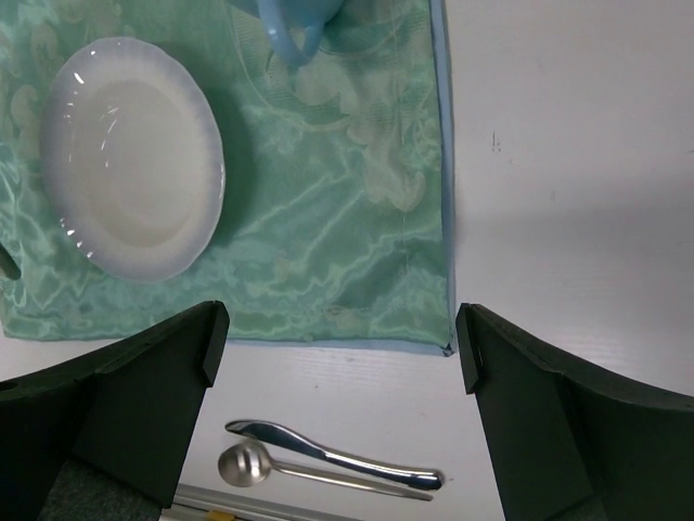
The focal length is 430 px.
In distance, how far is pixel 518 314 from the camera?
12.40 inches

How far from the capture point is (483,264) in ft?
1.040

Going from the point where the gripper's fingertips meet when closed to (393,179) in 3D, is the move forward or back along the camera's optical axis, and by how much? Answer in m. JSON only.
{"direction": "forward", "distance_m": 0.171}

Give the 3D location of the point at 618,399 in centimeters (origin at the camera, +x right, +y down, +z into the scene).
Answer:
(4.2, 2.3, 6.7)

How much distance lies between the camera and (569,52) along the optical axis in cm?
27.2

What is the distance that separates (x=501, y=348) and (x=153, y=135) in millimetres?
377

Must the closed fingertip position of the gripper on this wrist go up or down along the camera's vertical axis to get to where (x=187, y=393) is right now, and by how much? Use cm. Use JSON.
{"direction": "down", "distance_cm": 2.1}

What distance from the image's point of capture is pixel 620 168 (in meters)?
0.275

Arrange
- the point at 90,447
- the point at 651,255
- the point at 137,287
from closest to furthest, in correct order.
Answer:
the point at 90,447
the point at 651,255
the point at 137,287

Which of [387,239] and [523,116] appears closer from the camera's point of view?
[523,116]

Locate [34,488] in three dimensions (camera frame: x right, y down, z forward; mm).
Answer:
(-52, 37, 68)

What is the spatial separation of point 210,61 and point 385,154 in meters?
0.174

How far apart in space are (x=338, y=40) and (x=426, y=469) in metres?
0.359

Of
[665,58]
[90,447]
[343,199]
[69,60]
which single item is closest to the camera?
[90,447]

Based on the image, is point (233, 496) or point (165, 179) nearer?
point (165, 179)

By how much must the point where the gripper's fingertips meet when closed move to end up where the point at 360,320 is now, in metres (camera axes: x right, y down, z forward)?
(0.009, 0.033, 0.205)

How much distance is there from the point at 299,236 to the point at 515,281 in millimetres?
175

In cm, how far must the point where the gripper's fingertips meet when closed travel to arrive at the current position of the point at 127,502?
8.0

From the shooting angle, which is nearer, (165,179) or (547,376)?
(547,376)

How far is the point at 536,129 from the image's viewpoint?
0.287 metres

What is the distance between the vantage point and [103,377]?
0.084m

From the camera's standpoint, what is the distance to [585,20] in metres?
0.266

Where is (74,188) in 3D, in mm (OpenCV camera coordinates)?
(-273, -67, 407)

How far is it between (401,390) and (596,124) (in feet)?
0.813

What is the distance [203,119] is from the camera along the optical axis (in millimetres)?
336

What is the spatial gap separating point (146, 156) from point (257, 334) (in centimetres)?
19.4

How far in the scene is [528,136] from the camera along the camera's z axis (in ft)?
0.950
